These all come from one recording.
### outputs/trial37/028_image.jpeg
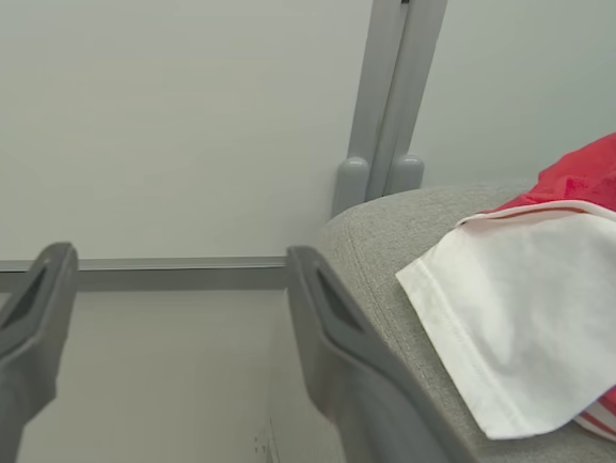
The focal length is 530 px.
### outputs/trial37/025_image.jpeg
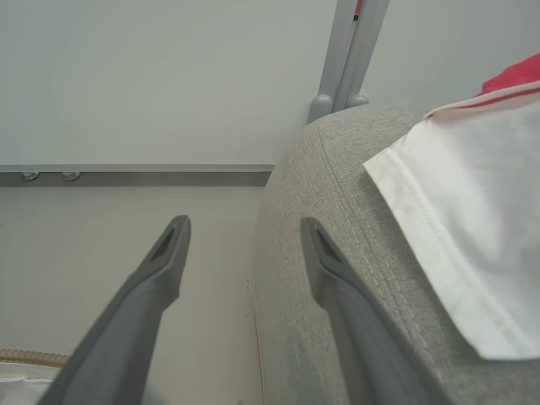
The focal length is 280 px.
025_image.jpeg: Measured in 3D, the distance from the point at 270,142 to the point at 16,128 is 523 mm.
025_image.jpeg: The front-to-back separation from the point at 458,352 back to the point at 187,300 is 355 mm.
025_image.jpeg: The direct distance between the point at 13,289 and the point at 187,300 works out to 326 mm.
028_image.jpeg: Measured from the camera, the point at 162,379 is 679 mm away.
